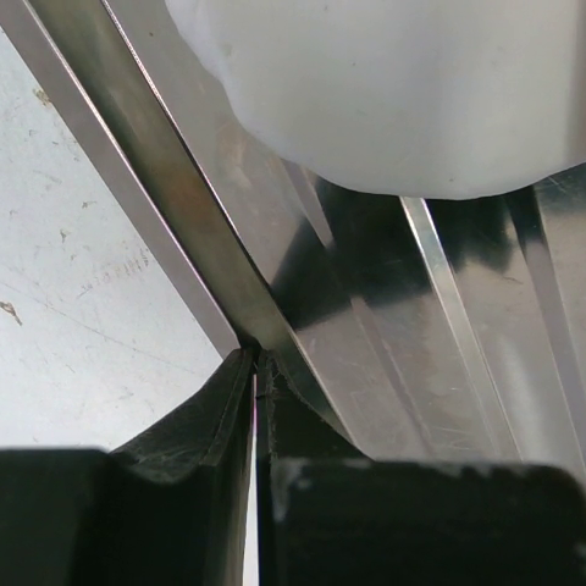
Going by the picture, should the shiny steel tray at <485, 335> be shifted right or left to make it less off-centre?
Left.
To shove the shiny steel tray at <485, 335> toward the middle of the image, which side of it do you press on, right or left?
Right.
